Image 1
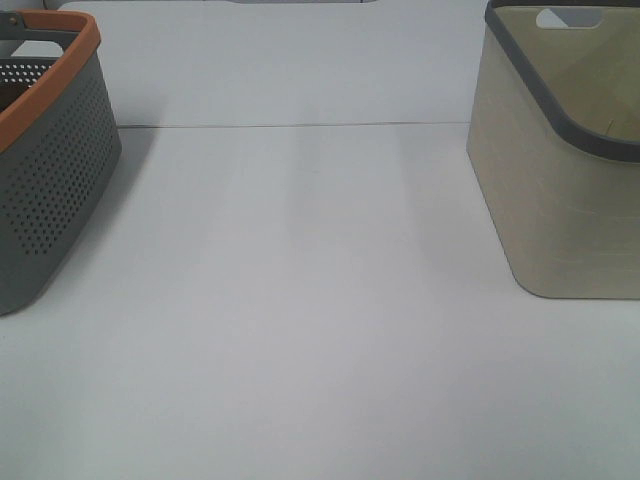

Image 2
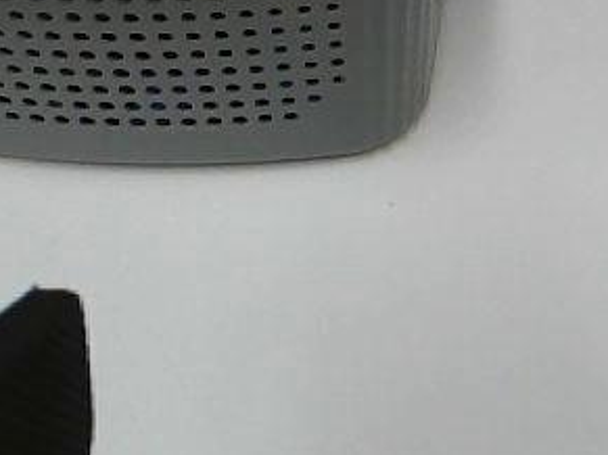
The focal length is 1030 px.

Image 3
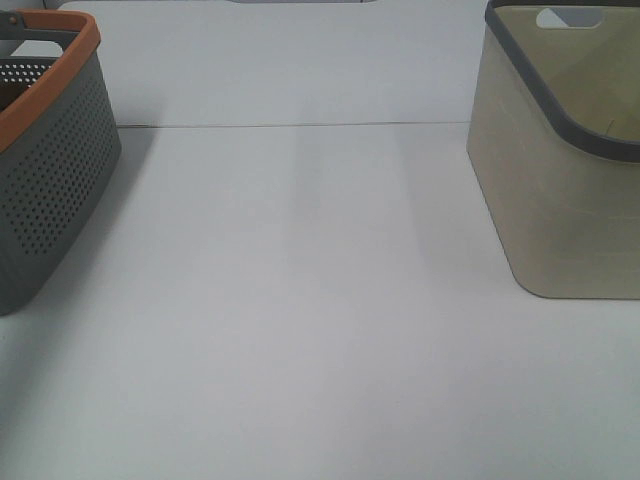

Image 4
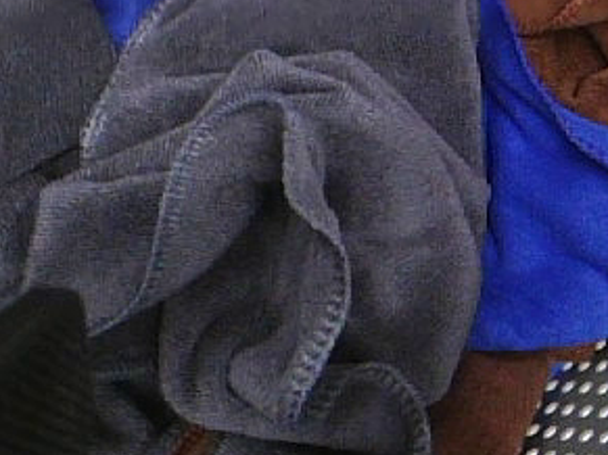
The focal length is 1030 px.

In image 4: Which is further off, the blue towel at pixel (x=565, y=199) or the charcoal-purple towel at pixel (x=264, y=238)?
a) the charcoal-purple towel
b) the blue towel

b

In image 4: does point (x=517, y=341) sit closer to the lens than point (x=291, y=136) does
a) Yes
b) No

b

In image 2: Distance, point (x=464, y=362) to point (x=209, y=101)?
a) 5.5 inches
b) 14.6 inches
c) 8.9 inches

a

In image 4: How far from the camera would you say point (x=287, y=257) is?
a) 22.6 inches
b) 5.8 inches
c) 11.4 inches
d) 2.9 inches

c

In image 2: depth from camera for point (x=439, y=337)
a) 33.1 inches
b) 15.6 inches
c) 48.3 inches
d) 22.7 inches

b

